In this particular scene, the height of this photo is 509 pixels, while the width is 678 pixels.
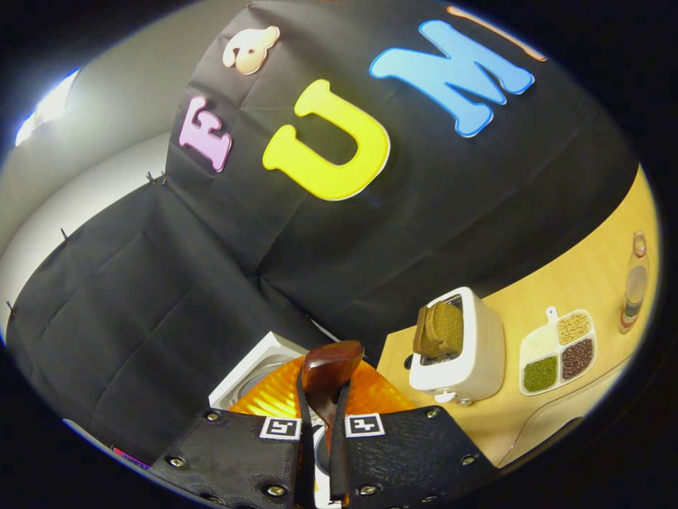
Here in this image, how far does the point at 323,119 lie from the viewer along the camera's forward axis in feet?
1.515

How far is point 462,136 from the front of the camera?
37.5 centimetres

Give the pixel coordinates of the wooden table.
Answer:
[580,268]

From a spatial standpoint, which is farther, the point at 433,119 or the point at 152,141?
the point at 152,141

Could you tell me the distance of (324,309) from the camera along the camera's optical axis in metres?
0.813

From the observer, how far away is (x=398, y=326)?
2.440ft

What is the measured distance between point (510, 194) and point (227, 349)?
1.191m

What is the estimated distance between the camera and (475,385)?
0.773ft

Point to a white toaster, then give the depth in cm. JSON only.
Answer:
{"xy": [460, 350], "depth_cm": 27.6}

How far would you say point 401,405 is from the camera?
7.9 cm

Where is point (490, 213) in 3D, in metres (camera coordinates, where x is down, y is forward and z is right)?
(-0.111, 0.445, 0.361)

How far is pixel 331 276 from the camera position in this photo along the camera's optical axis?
73.3 cm

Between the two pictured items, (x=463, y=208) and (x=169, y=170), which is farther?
(x=169, y=170)

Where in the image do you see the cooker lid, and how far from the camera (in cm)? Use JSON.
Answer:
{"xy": [279, 392], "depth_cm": 8.8}

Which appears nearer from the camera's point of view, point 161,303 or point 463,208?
point 463,208

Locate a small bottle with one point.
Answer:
[633, 283]

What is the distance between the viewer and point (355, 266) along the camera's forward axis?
2.232ft

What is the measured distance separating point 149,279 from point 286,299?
28.27 inches

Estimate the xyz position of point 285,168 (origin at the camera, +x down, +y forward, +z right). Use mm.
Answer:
(-266, 569, -141)

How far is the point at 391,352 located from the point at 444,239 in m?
0.419

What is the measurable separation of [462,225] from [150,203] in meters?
1.246
